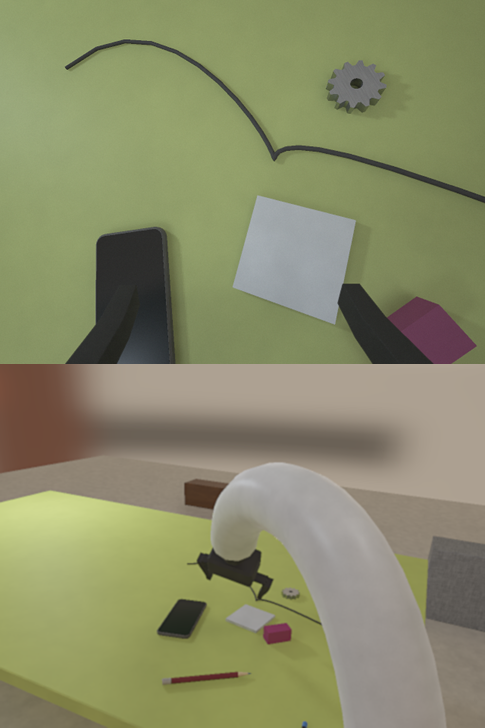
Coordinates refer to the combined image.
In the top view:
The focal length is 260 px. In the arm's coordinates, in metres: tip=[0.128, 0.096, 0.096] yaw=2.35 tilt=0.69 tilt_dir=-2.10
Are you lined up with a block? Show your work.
Block: pixel (432, 331)
Spot straight below the gripper: (250, 277)
Error right in the picture ≈ 0.108 m
Error up in the picture ≈ -0.026 m
Picture right, in the arm's axes = (cos(yaw), sin(yaw)) = (cos(2.35), sin(2.35)) = (-0.703, 0.711)
Picture up, in the arm's axes = (-sin(yaw), cos(yaw)) = (-0.711, -0.703)
Move = error right * picture right + error up * picture up = 0.108 * (-0.703, 0.711) + (-0.026) * (-0.711, -0.703) = (-0.057, 0.095) m
Goal = tip + move = (0.128, 0.096) + (-0.057, 0.095) = (0.071, 0.191) m
Length of the move = sqrt((-0.057)^2 + 0.095^2) = 0.111 m
Lined up (within 0.02 m)? 0.111 >= 0.02, so no
